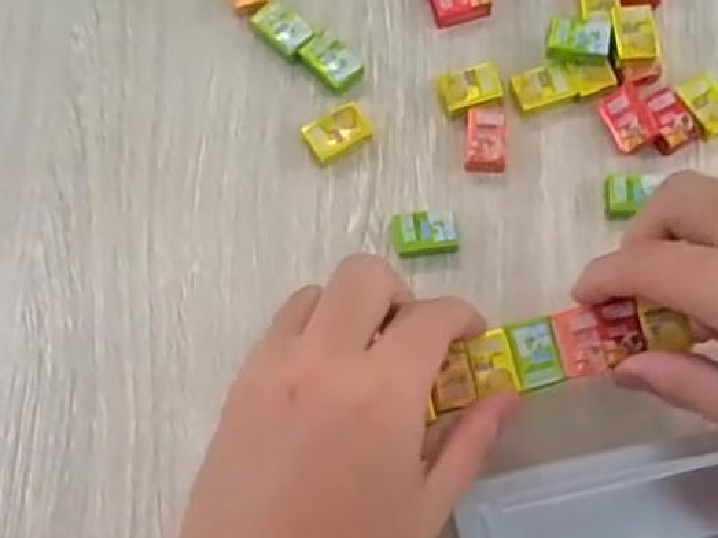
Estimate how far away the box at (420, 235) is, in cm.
36.7
